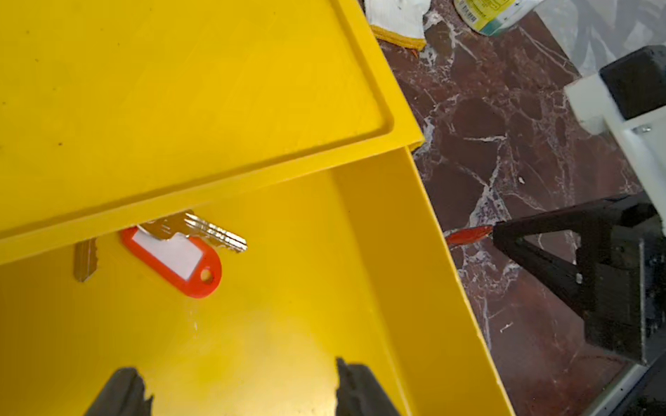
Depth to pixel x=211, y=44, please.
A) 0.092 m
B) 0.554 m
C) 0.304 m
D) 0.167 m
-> D
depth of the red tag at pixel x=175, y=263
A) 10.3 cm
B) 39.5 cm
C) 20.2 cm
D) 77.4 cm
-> C
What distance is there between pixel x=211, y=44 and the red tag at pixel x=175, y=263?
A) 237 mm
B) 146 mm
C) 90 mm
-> C
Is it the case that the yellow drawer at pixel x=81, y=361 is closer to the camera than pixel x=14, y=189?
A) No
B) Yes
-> A
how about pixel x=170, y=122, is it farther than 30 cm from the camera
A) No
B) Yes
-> A
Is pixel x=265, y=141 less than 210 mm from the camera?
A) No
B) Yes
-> B
